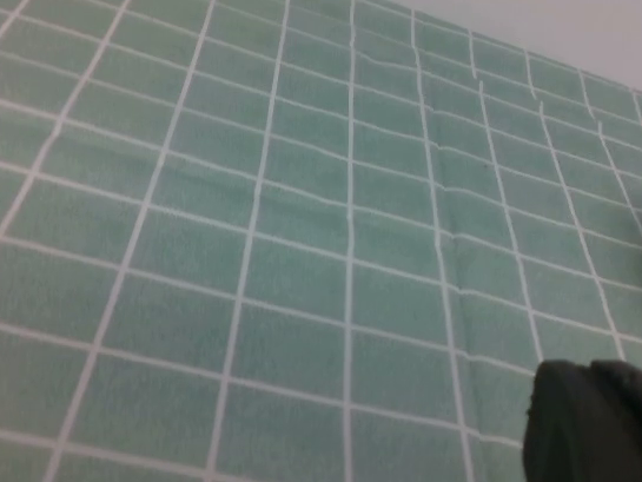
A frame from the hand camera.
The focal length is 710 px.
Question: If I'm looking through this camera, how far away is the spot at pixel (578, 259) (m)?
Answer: 0.435

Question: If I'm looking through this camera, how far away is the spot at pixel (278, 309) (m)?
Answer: 0.325

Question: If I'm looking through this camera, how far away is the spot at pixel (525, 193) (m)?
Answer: 0.469

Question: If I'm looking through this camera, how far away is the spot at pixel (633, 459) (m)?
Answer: 0.083

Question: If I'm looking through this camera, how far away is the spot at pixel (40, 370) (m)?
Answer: 0.267

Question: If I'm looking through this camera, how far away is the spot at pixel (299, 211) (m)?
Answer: 0.378

